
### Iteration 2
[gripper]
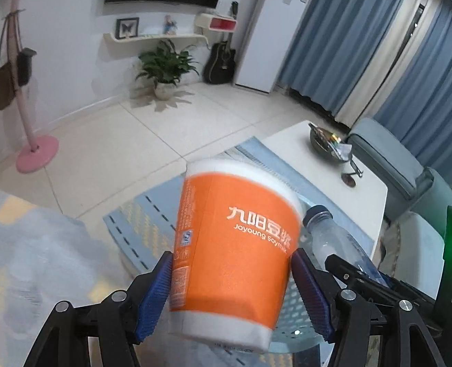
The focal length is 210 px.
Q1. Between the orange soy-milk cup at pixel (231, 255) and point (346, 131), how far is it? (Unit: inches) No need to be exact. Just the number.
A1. 109

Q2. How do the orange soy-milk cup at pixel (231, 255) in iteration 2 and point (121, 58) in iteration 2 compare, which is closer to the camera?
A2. orange soy-milk cup at pixel (231, 255) in iteration 2


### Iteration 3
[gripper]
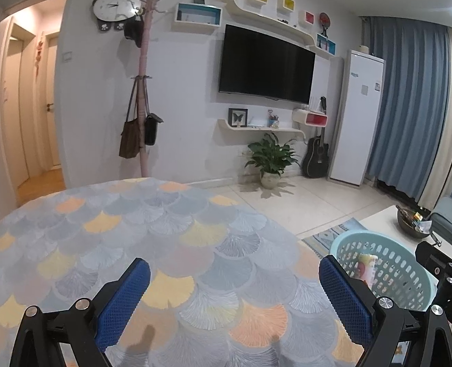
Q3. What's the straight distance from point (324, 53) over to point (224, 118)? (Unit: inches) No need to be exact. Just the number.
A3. 60

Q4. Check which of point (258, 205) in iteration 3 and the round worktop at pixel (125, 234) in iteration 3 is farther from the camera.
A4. point (258, 205) in iteration 3

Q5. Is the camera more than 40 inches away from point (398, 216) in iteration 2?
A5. yes

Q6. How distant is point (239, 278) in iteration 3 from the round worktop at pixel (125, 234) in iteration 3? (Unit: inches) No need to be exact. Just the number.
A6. 6

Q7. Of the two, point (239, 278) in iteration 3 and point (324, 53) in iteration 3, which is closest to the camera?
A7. point (239, 278) in iteration 3

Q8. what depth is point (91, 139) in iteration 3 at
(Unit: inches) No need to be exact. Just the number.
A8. 54

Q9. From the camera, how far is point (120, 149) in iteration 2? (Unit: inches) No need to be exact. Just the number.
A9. 48

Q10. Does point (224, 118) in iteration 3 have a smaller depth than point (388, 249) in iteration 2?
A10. no

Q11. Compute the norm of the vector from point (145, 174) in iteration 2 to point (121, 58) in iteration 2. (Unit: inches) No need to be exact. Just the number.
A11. 41

